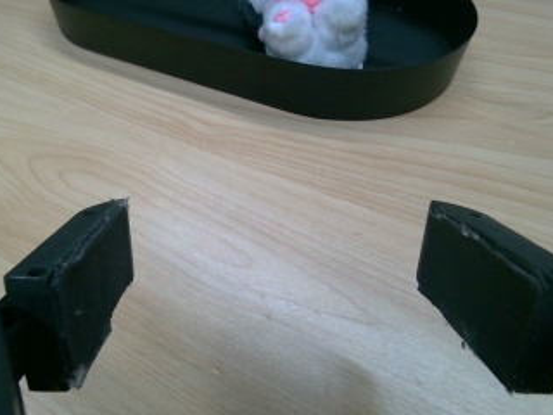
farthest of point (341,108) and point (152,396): point (341,108)
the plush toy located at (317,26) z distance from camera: 20 cm
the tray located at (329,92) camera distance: 19 cm
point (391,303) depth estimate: 14 cm
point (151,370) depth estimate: 12 cm
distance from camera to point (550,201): 17 cm
